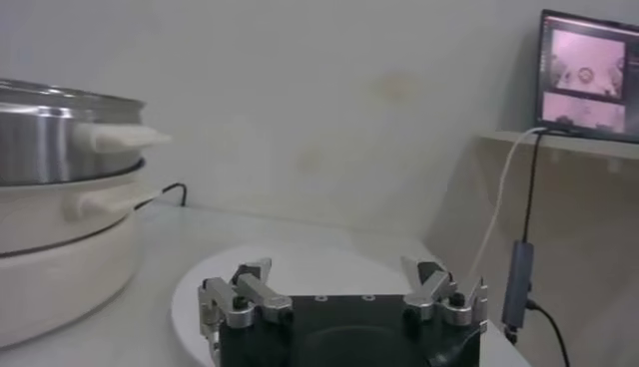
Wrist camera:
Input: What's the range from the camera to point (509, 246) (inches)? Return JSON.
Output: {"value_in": 30.0}
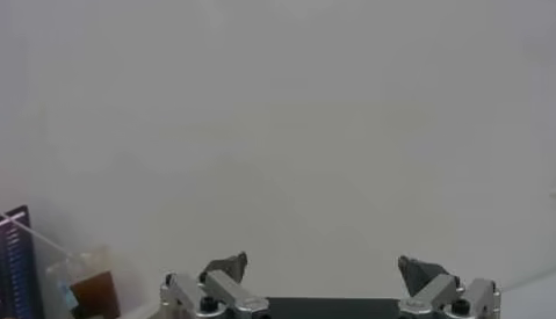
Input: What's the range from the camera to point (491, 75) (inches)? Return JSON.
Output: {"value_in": 23.1}
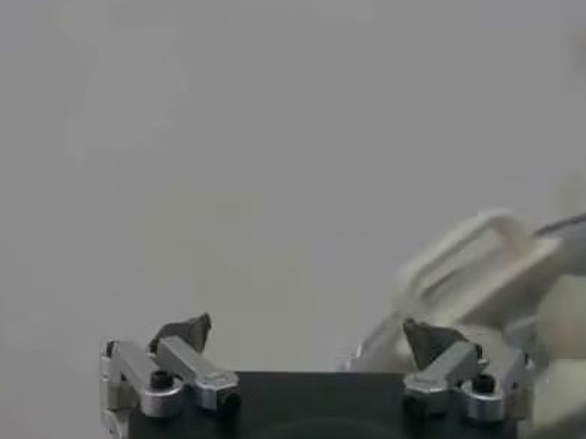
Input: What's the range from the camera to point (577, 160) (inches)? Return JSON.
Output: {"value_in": 28.5}
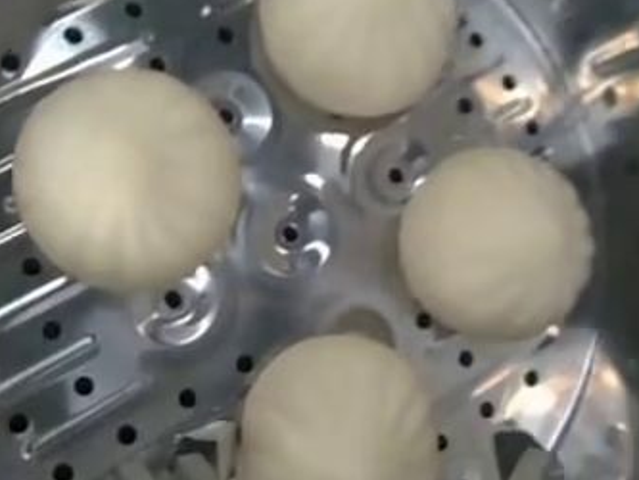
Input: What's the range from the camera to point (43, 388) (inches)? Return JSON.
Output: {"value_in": 8.6}
